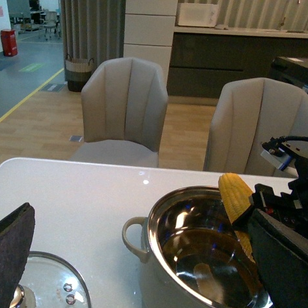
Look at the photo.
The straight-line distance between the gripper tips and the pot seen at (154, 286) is 31.6 centimeters.
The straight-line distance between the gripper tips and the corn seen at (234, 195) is 29.7 centimeters.
